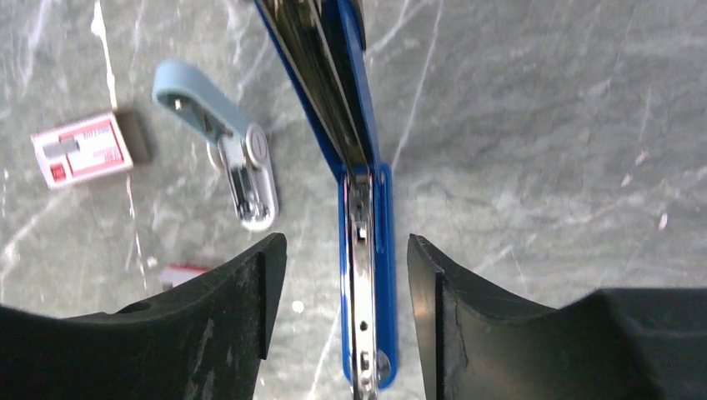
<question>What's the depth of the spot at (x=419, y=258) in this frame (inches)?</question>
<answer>Maybe 4.6 inches.</answer>
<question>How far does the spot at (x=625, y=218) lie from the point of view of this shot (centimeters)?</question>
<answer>About 20.7 centimeters from the camera.</answer>
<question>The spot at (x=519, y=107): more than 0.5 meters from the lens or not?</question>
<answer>No.</answer>
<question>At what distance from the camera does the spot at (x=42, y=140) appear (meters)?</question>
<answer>Somewhere near 0.238 meters.</answer>
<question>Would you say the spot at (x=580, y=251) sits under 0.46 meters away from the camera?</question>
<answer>Yes.</answer>
